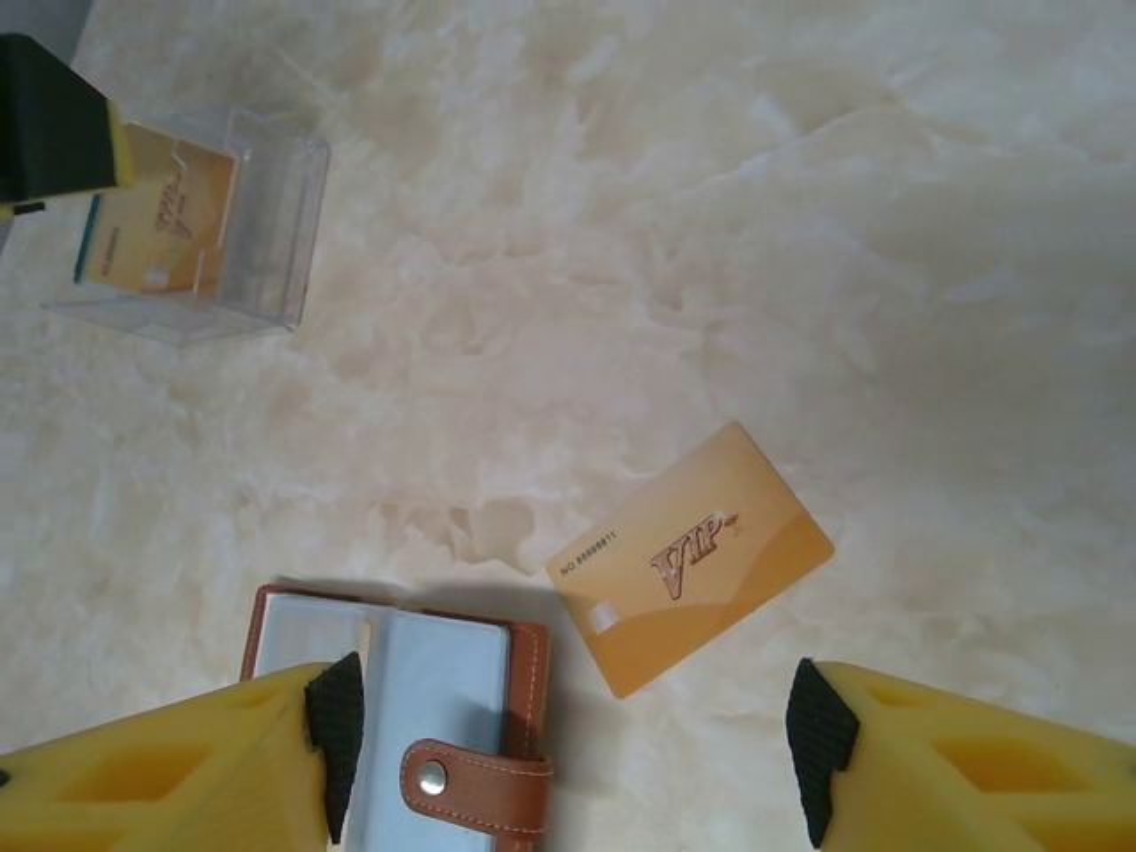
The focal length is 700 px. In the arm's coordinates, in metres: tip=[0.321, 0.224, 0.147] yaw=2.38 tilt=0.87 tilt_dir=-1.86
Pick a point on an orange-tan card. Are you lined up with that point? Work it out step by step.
Orange-tan card: at (716, 536)
Going straight down, the gripper lands at: (789, 669)
Offset right in the image ≈ -0.019 m
Offset up in the image ≈ 0.041 m
Image right, in the arm's axes = (cos(yaw), sin(yaw)) = (cos(2.38), sin(2.38)) = (-0.724, 0.690)
Image up, in the arm's axes = (-sin(yaw), cos(yaw)) = (-0.690, -0.724)
Move = offset right × image right + offset up × image up = -0.019 × (-0.724, 0.690) + 0.041 × (-0.690, -0.724) = (-0.015, -0.043) m
Goal = tip + move = (0.321, 0.224) + (-0.015, -0.043) = (0.306, 0.181) m
Distance to move = √((-0.015)² + (-0.043)²) = 0.046 m
Lined up (within 0.02 m)? 0.046 ≥ 0.02, so no
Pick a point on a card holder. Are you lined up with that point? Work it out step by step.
Card holder: at (494, 790)
Going straight down, the gripper lands at: (789, 669)
Offset right in the image ≈ -0.081 m
Offset up in the image ≈ -0.033 m
Image right, in the arm's axes = (cos(yaw), sin(yaw)) = (cos(2.38), sin(2.38)) = (-0.724, 0.690)
Image up, in the arm's axes = (-sin(yaw), cos(yaw)) = (-0.690, -0.724)
Move = offset right × image right + offset up × image up = -0.081 × (-0.724, 0.690) + (-0.033) × (-0.690, -0.724) = (0.081, -0.032) m
Goal = tip + move = (0.321, 0.224) + (0.081, -0.032) = (0.402, 0.192) m
Distance to move = √(0.081² + (-0.032)²) = 0.087 m
Lined up (within 0.02 m)? 0.087 ≥ 0.02, so no
